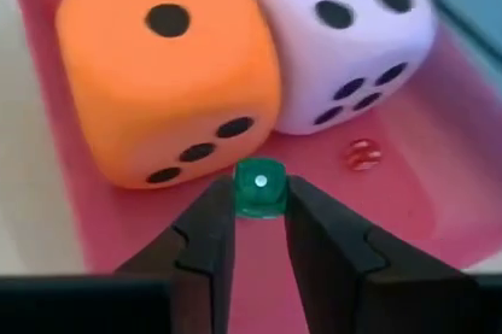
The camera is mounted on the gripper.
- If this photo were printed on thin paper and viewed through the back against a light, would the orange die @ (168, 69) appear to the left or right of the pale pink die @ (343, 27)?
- Right.
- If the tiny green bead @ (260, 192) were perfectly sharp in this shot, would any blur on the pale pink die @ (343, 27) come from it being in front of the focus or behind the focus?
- Behind the focus.
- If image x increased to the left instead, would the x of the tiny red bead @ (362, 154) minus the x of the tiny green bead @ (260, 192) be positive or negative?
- Negative.
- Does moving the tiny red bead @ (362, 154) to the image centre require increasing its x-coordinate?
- No.
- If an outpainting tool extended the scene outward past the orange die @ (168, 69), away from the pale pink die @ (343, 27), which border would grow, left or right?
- Left.
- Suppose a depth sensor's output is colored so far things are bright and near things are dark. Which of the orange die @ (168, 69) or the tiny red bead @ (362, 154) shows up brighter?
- The tiny red bead.
